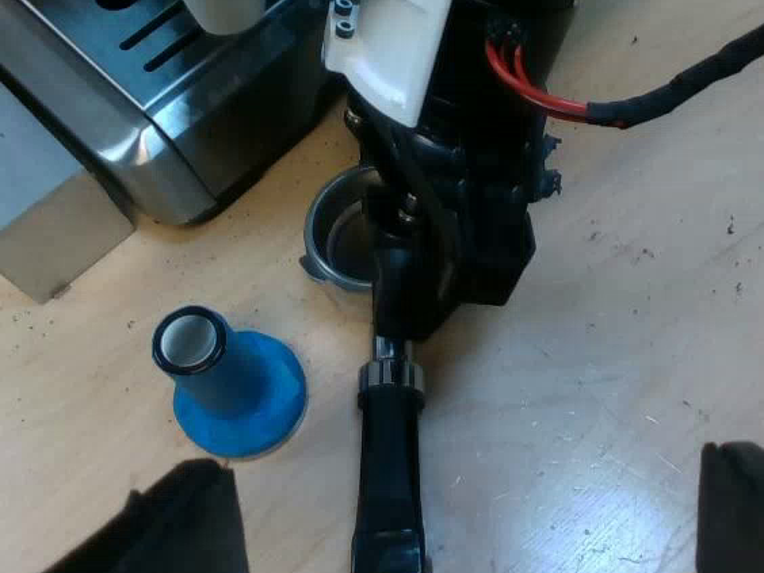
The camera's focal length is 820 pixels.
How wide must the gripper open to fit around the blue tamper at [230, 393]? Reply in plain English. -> Edge to edge, the blue tamper at [230, 393] spans 4.9 centimeters.
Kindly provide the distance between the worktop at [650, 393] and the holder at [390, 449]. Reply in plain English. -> The distance separating the worktop at [650, 393] and the holder at [390, 449] is roughly 10.7 centimeters.
